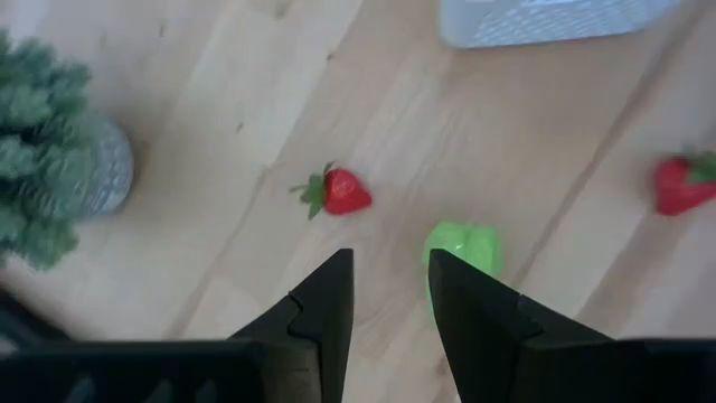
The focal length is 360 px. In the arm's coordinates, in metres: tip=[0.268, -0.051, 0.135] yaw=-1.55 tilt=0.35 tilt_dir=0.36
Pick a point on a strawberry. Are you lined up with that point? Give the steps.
Strawberry: at (333, 191)
Going straight down, the gripper lands at: (401, 227)
Error right in the picture ~ -0.042 m
Error up in the picture ~ 0.025 m
Picture right, in the arm's axes = (cos(yaw), sin(yaw)) = (cos(-1.55), sin(-1.55)) = (0.021, -1.000)
Picture up, in the arm's axes = (-sin(yaw), cos(yaw)) = (1.000, 0.021)
Move = error right * picture right + error up * picture up = -0.042 * (0.021, -1.000) + 0.025 * (1.000, 0.021) = (0.024, 0.043) m
Goal = tip + move = (0.268, -0.051) + (0.024, 0.043) = (0.292, -0.008) m
Length of the move = sqrt(0.024**2 + 0.043**2) = 0.049 m
Lined up (within 0.02 m)? 0.049 >= 0.02, so no
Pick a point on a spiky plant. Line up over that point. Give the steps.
Spiky plant: at (46, 136)
Going straight down, the gripper lands at: (401, 227)
Error right in the picture ~ -0.189 m
Error up in the picture ~ 0.056 m
Picture right, in the arm's axes = (cos(yaw), sin(yaw)) = (cos(-1.55), sin(-1.55)) = (0.021, -1.000)
Picture up, in the arm's axes = (-sin(yaw), cos(yaw)) = (1.000, 0.021)
Move = error right * picture right + error up * picture up = -0.189 * (0.021, -1.000) + 0.056 * (1.000, 0.021) = (0.052, 0.190) m
Goal = tip + move = (0.268, -0.051) + (0.052, 0.190) = (0.320, 0.139) m
Length of the move = sqrt(0.052**2 + 0.190**2) = 0.197 m
Lined up before moving (within 0.02 m)? 0.197 >= 0.02, so no
